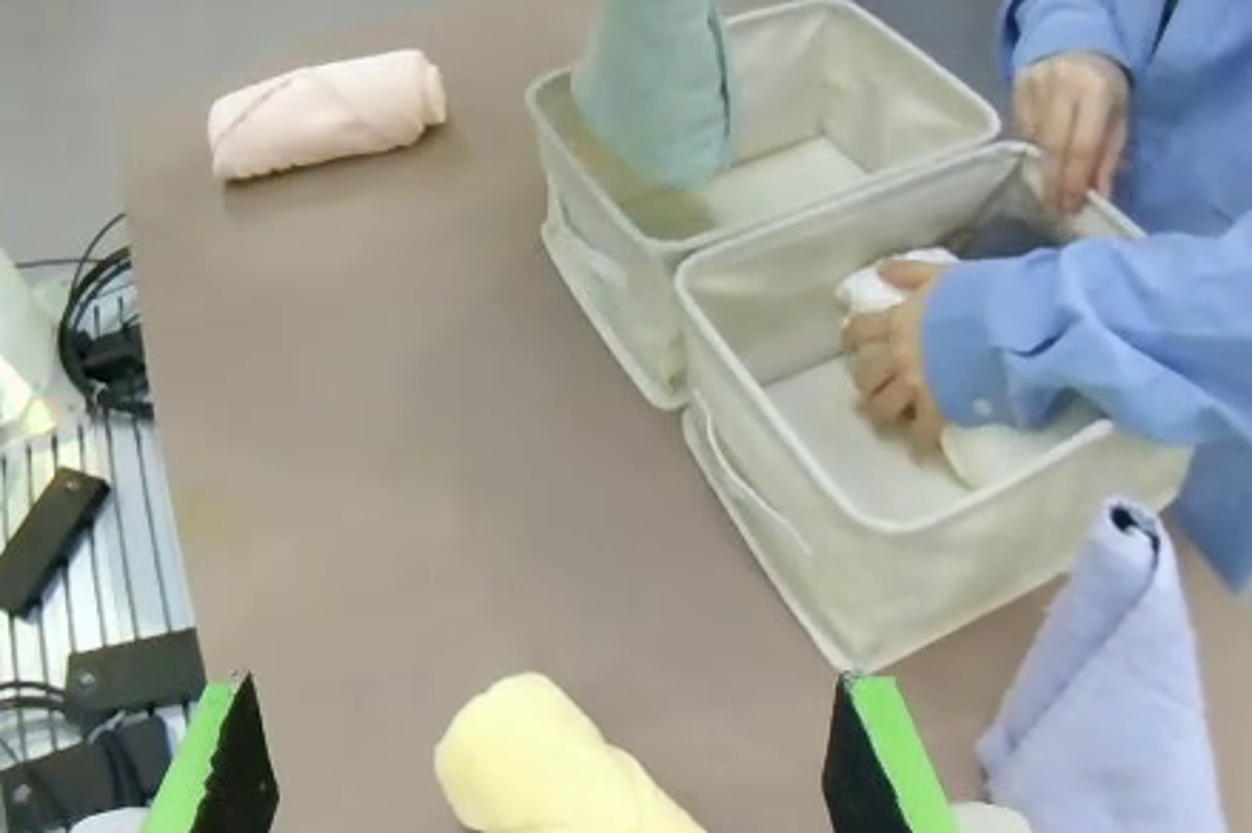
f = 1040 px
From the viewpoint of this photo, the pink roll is 889 mm away.
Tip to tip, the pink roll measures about 220 mm.
